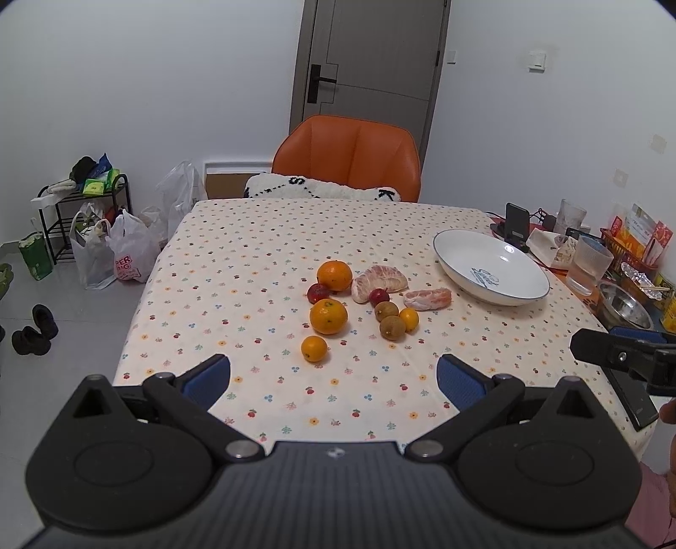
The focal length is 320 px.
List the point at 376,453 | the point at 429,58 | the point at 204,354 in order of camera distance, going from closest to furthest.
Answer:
the point at 376,453 → the point at 204,354 → the point at 429,58

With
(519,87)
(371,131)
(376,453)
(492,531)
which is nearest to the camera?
(492,531)

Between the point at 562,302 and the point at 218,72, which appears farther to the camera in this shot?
the point at 218,72

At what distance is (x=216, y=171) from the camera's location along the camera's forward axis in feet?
5.406

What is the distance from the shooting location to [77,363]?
40.51 inches

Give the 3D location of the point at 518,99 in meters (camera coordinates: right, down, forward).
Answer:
(0.815, -0.812, 1.049)

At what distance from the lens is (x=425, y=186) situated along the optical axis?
75.73 inches

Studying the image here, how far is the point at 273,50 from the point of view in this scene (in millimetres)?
1358

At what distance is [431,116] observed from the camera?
5.747 feet

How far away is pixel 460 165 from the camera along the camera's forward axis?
5.076 feet

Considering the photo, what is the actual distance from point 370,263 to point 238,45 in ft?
5.306

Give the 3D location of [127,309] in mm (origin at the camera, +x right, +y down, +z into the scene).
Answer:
(-1062, 141, 1352)

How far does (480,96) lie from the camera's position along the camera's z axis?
4.246 ft

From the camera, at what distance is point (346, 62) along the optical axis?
1471 millimetres

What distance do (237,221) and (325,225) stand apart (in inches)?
6.27

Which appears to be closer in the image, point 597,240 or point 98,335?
point 597,240

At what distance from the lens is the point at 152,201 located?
1.676 m

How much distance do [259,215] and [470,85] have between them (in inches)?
58.71

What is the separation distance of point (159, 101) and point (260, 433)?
1856 mm

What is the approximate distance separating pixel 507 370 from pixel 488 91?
1.503 metres

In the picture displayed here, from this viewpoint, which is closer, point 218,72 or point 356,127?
point 356,127

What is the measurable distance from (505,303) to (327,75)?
1.657 meters

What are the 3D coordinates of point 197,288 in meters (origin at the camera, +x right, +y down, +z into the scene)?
(-0.172, 0.008, 0.368)
